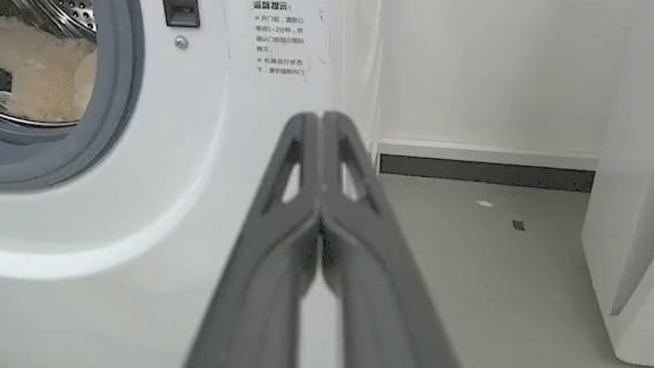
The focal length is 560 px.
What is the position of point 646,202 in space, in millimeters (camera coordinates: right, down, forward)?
(327, 18, 588)

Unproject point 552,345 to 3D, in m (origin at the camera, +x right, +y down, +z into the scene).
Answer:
(0.277, 0.196, 0.732)

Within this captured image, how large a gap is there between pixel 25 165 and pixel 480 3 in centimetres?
63.5

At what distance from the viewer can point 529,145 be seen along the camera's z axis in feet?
3.032

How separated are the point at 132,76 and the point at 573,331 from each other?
63.2 cm

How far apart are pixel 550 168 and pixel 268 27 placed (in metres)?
0.744

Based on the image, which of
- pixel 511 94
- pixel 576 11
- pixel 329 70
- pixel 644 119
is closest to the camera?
pixel 329 70

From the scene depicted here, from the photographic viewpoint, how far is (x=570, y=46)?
0.807 metres

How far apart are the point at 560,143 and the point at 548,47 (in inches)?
6.74

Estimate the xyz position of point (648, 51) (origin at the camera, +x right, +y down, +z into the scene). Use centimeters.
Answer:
(33.4, -13.7, 57.2)

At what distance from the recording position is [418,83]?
89.8cm

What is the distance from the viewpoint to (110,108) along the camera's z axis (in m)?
0.396

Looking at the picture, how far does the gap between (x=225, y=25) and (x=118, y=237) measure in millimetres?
236

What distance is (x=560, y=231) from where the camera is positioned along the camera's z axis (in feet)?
2.934

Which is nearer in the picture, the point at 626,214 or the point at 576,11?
the point at 626,214

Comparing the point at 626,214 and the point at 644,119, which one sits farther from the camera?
the point at 626,214

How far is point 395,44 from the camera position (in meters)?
0.865

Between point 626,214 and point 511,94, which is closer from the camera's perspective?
point 626,214

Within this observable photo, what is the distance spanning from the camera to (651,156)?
0.567 metres

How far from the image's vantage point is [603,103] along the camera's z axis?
852 millimetres

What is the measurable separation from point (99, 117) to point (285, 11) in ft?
0.578

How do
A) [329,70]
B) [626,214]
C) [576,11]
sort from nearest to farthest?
[329,70], [626,214], [576,11]

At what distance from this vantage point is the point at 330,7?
0.310m
